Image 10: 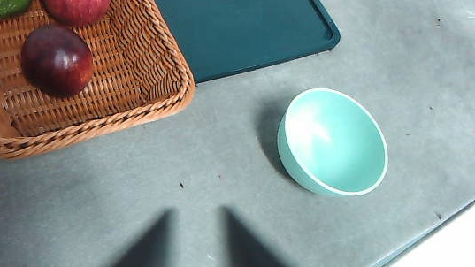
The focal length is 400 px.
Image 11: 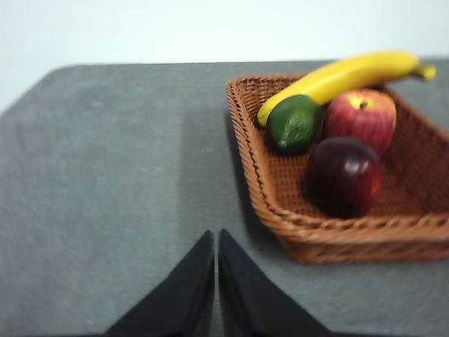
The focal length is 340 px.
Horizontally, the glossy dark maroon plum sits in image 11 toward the right.
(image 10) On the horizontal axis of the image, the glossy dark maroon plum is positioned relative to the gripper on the left.
